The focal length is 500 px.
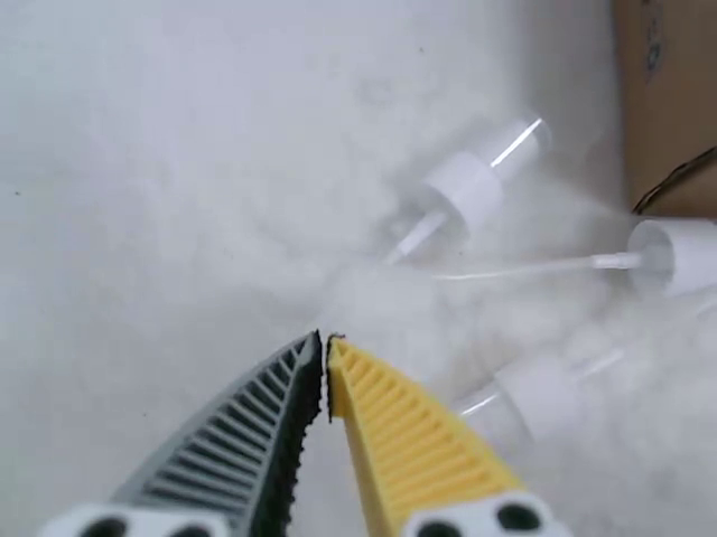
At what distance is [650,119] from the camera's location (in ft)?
0.516

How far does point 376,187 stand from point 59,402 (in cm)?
12.4

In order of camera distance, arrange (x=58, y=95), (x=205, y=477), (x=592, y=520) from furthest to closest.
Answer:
(x=58, y=95), (x=592, y=520), (x=205, y=477)

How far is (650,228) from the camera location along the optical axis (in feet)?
0.516

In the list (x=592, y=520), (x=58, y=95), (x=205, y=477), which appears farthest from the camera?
(x=58, y=95)

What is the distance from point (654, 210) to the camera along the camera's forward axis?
163 mm

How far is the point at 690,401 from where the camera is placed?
15.1 centimetres

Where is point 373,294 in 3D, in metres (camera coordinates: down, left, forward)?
(0.008, -0.004, 0.163)

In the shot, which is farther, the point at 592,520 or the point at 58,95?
the point at 58,95

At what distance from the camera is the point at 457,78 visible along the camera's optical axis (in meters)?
0.180

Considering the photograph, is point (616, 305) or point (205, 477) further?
point (616, 305)

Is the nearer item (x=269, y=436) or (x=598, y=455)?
(x=269, y=436)

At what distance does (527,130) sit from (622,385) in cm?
8.7

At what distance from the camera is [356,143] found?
0.176m

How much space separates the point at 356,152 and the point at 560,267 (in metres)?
0.078

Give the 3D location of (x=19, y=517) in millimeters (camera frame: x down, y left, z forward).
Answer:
(77, 105, 155)

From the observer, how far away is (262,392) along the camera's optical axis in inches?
4.37

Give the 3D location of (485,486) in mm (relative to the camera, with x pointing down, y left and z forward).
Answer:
(38, -22, 88)

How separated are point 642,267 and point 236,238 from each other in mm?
131

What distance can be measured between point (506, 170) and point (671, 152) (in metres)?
0.046

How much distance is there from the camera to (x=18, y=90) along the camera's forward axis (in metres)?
0.190

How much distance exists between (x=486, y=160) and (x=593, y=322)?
0.203ft

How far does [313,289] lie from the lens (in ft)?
0.542
